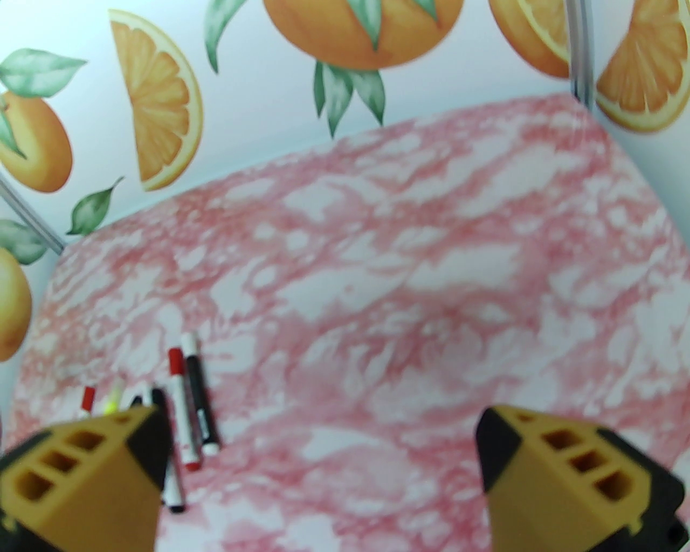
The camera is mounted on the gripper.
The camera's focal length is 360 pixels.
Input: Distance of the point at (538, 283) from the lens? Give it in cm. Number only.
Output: 27.7
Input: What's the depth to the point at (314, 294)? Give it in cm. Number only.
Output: 36.3
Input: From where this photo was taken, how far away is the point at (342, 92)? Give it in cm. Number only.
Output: 48.5
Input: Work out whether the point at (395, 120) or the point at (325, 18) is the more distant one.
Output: point at (395, 120)
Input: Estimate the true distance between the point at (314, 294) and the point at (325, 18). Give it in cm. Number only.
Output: 35.4
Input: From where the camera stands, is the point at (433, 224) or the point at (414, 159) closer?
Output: point at (433, 224)
